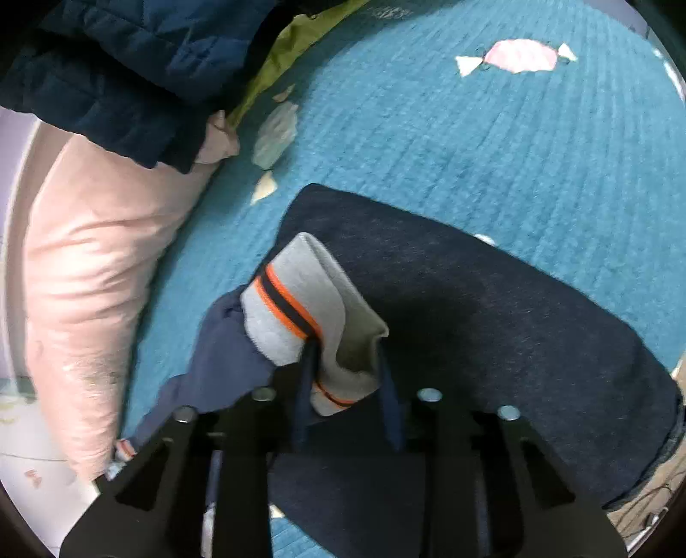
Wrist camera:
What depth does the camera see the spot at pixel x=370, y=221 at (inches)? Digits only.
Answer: 6.3
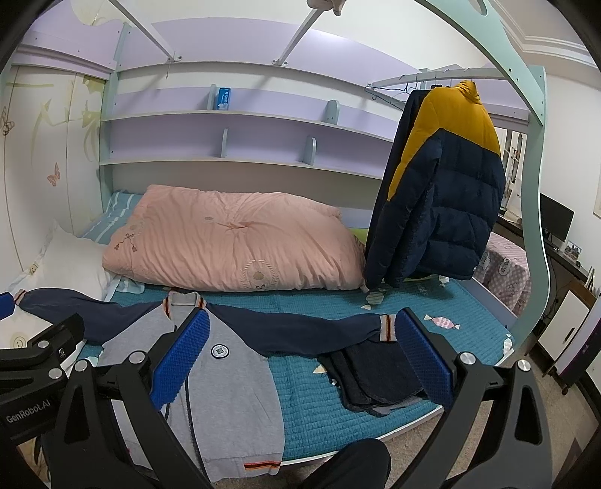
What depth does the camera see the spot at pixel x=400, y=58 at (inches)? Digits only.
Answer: 41.5
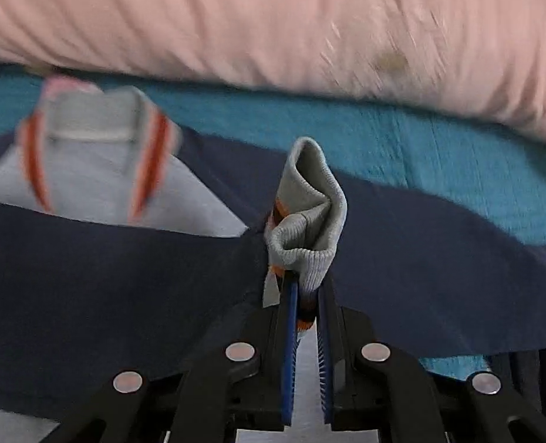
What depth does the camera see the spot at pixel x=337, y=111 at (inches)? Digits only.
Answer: 14.2
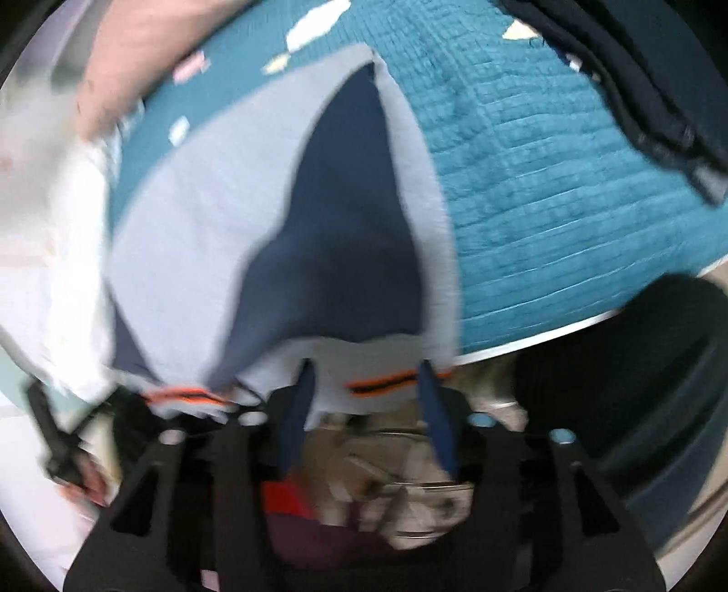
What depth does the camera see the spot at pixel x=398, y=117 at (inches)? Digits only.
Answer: 6.8
